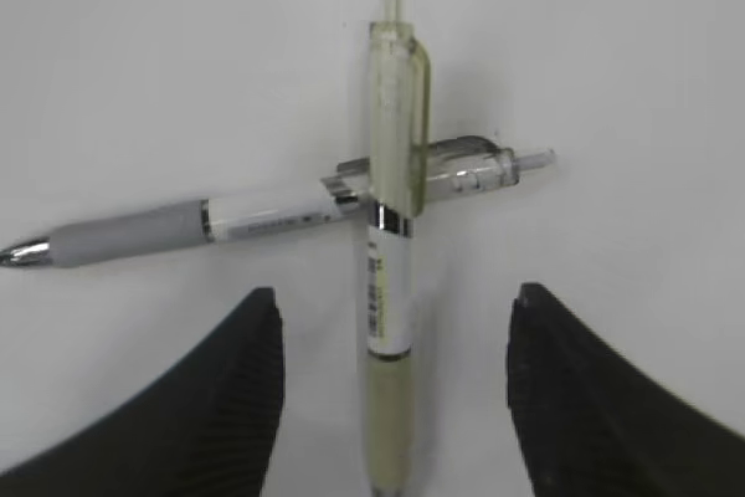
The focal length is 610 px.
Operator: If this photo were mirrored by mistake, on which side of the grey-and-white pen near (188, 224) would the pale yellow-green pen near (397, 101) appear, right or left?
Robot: left
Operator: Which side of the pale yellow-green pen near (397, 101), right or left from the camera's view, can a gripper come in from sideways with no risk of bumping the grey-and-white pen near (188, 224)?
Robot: right
